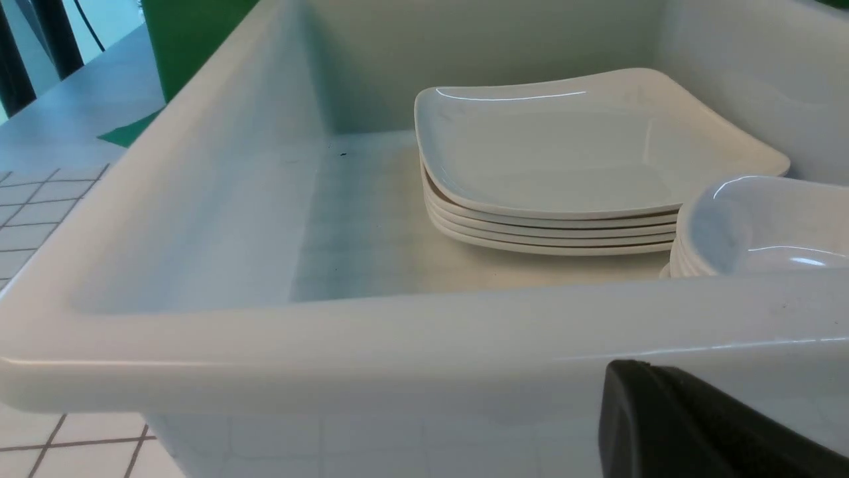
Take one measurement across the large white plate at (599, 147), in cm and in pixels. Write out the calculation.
Actual size ≈ 23.0 cm
Edges: (423, 162), (742, 131)
Size in the image = √((742 - 423)² + (162 - 131)²) = 321 px
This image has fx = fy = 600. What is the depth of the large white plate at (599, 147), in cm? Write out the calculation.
Depth = focal length · actual size / size in the image = 600 · 23.0 / 321 = 43.0 cm
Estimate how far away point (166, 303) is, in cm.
22.8
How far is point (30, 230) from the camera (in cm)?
48.7
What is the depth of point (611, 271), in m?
0.386
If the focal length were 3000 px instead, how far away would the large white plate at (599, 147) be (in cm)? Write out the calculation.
Depth = focal length · actual size / size in the image = 3000 · 23.0 / 321 = 215.0 cm
